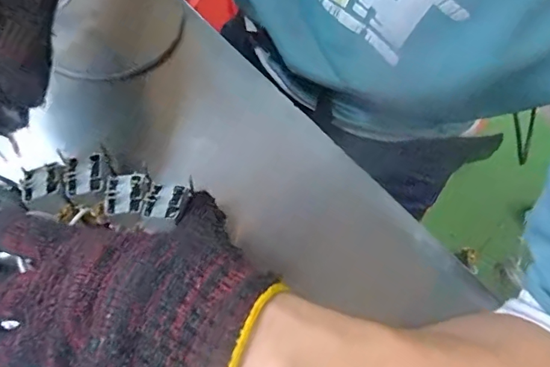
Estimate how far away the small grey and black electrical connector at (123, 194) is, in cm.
29.1
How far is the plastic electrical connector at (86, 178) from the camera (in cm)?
29.5
